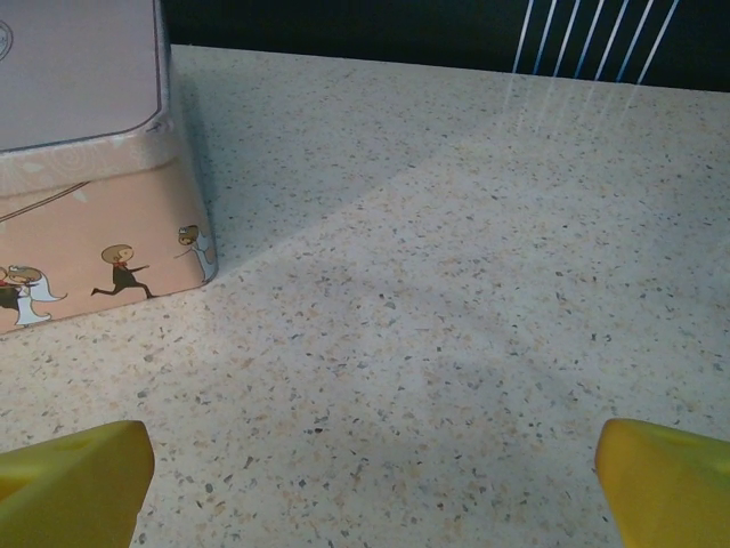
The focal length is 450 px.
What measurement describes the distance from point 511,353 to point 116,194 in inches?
6.89

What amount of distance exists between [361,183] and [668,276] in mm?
179

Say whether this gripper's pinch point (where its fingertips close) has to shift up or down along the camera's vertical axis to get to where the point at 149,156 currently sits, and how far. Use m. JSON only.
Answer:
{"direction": "up", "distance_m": 0.080}

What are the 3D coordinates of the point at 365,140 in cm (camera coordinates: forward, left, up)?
(31.5, 0.1, 9.7)

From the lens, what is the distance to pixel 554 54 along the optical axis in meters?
0.401

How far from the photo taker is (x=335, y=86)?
37.0cm

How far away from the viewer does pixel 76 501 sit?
0.238 feet

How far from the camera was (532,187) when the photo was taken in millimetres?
280

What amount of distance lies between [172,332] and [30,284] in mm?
60

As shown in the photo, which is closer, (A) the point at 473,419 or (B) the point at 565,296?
(A) the point at 473,419

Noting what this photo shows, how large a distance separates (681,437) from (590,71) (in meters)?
0.421

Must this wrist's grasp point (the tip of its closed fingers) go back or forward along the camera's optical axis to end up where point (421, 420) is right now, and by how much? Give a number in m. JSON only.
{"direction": "forward", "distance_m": 0.083}

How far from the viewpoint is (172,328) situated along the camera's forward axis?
0.204 m

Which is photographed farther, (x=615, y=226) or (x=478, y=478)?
(x=615, y=226)

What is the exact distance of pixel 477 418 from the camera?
0.177 metres

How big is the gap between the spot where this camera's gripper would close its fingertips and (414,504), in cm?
7.8

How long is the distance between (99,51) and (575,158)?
28.5 centimetres

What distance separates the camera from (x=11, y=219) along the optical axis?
0.534 feet

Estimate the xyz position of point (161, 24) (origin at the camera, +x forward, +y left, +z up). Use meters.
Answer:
(0.227, 0.105, 0.130)

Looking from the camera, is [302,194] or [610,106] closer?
[302,194]

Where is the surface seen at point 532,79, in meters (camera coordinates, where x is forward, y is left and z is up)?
(0.386, -0.144, 0.173)

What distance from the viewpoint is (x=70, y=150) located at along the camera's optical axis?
152 millimetres

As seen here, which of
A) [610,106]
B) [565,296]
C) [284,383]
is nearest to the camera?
[284,383]

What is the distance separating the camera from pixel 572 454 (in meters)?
0.168

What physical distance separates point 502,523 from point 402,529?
0.035 m

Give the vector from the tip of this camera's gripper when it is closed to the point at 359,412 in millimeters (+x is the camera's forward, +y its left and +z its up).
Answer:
(85, 4, -19)

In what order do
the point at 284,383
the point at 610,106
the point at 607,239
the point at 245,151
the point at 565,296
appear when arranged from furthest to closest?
the point at 610,106 → the point at 245,151 → the point at 607,239 → the point at 565,296 → the point at 284,383
